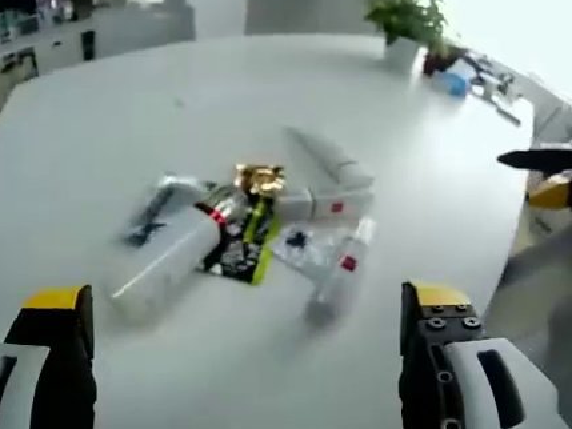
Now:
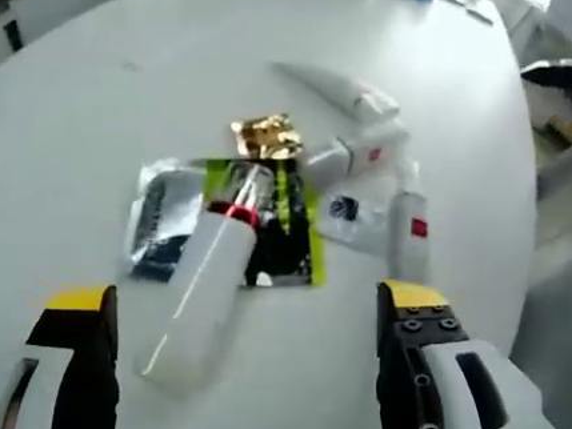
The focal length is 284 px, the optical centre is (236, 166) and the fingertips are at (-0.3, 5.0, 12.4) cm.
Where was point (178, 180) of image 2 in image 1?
[184, 191]
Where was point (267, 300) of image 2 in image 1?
[214, 283]
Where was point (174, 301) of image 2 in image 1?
[149, 258]
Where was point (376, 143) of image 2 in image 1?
[341, 198]
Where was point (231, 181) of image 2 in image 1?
[216, 195]
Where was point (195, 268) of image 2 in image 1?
[171, 243]
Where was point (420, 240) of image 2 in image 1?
[347, 273]
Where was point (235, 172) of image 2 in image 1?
[221, 191]
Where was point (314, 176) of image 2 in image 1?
[281, 211]
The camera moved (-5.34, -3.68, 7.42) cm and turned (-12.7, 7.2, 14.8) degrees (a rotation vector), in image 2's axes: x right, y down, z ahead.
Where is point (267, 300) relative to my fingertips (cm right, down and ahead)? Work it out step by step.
Match in image 1: (214, 283)
Lens distortion: large, but it mostly cancels out here
Without the rotation = (214, 283) rotated by (12.7, -7.2, -14.8) degrees = (202, 222)
Shift in y = 222 - 300 = -78 px
Pixels from centre = 222 - 166 = 56 px
Depth = (focal length · move down - pixels from centre · move ahead) / shift = (284 · (-3.68) - 56 · 7.42) / (-78) = (-1045.12 - 415.52) / (-78) = -1460.64 / (-78) = 18.7 cm
Right of the camera ≈ 2.2 cm
Down from the camera ≈ 9.6 cm
From the fingertips = (right, down, depth) - fingertips = (2.2, 9.6, 18.7) - (-0.3, 5.0, 12.4) = (2.5, 4.6, 6.3) cm
Is that point where the fingertips would close? no
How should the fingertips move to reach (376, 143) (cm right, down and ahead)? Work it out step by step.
Match in image 1: (341, 198)
Lens distortion: too large to triangulate
Estimated depth ≈ 23.4 cm
Right of the camera ≈ 12.7 cm
Down from the camera ≈ -2.1 cm
From the fingertips = (right, down, depth) - fingertips = (12.7, -2.1, 23.4) - (-0.3, 5.0, 12.4) = (13.0, -7.1, 11.0) cm
Is that point where the fingertips would close? no
